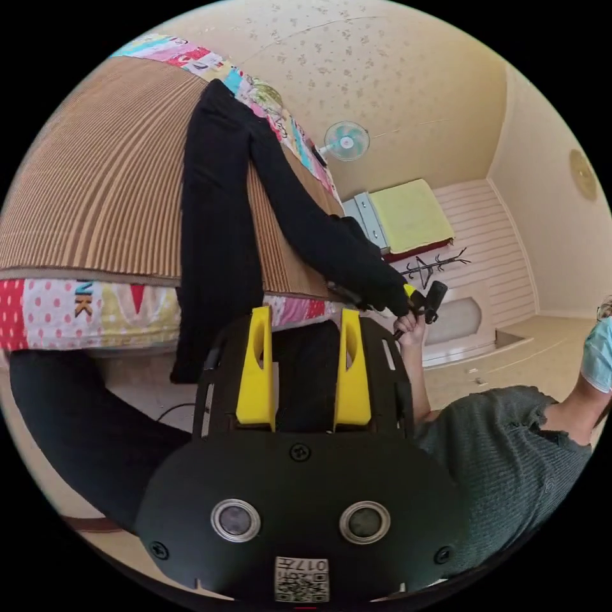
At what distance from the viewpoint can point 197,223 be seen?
309mm

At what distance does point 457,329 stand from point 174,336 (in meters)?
3.112

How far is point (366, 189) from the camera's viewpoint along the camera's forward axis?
2237 millimetres

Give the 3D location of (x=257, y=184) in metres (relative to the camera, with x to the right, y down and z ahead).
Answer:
(-0.188, -0.477, 0.560)

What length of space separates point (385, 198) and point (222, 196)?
8.876 ft

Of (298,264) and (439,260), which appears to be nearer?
(298,264)

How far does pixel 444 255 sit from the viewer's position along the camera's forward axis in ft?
6.941

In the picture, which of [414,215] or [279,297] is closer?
[279,297]

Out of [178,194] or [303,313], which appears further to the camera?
[303,313]

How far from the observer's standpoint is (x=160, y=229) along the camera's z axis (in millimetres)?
254

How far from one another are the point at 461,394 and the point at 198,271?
1.648 meters

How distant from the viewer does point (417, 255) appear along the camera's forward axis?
2309mm

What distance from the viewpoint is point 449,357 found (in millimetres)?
2197

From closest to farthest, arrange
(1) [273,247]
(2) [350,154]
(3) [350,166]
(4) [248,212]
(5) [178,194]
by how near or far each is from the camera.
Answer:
(5) [178,194] → (4) [248,212] → (1) [273,247] → (2) [350,154] → (3) [350,166]

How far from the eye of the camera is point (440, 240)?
1.934m

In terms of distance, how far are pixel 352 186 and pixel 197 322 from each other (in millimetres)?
2739

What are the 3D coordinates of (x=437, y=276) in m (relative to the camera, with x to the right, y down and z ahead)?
(1.888, -0.514, 2.216)

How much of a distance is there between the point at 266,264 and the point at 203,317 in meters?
0.270

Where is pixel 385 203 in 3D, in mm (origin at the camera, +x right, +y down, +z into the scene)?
(1145, -1608, 2248)

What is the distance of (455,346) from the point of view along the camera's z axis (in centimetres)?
216.5

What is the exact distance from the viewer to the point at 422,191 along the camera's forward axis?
1.938 meters

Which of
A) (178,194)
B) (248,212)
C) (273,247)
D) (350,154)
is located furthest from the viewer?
(350,154)

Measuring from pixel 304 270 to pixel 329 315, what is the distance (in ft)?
0.868
